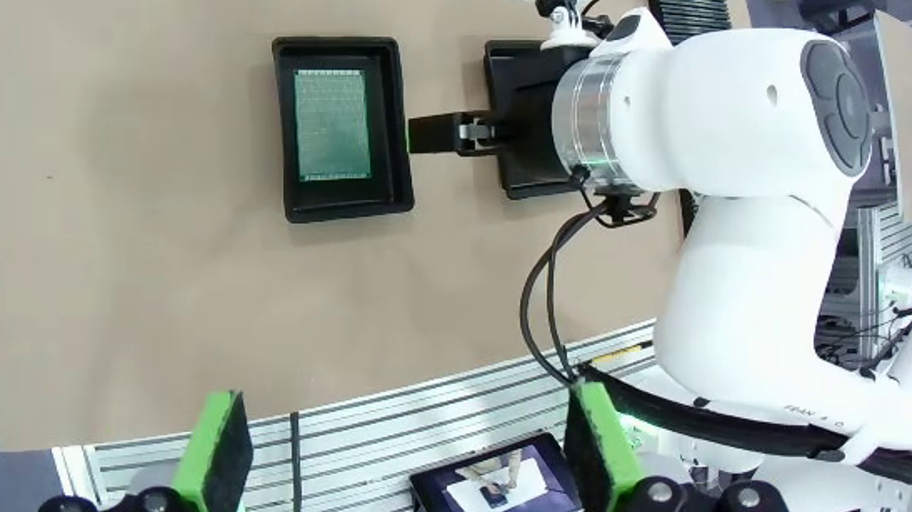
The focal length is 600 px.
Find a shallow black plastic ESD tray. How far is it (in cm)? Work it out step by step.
Location: (385, 190)
Edges: (336, 38), (350, 218)
Apparent size = sqrt((350 - 336)**2 + (218 - 38)**2) = 181 px
Real size ~ 19.1 cm
Depth = focal length * real size / apparent size = 600 * 19.1 / 181 = 63.3 cm
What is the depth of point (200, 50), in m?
0.583
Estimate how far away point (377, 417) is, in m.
0.799
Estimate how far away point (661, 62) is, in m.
0.308
